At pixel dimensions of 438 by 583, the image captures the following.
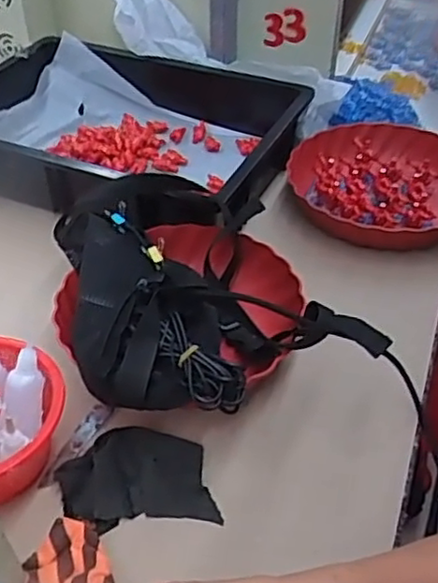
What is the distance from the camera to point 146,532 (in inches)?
20.87

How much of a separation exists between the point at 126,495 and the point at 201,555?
7.8 centimetres

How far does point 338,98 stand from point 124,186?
0.369 m

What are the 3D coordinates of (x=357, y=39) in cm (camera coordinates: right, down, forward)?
(24.3, -44.2, 117.7)

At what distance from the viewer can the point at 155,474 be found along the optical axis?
1.847 feet

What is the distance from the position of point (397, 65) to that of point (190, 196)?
0.623 m

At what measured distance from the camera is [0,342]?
1.950ft

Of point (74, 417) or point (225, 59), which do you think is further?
point (225, 59)

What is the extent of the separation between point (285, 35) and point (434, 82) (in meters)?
0.306

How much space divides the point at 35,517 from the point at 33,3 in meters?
0.825

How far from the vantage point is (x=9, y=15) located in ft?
3.484

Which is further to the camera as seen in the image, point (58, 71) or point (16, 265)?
point (58, 71)

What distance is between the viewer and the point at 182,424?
1.966 feet

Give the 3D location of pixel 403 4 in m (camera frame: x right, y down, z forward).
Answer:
(0.378, -0.588, 1.373)

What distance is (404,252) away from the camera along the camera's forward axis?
777mm

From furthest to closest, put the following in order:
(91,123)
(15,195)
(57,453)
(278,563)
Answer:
(91,123) > (15,195) > (57,453) > (278,563)

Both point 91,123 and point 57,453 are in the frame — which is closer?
point 57,453

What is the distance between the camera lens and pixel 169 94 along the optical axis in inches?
38.83

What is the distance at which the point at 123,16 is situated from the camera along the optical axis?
35.90 inches

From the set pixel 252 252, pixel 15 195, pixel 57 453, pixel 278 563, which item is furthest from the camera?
pixel 15 195

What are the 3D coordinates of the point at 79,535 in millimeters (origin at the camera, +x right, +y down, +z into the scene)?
(-110, 192, 520)

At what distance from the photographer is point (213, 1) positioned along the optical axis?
0.925 m

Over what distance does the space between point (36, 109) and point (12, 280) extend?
1.190 ft
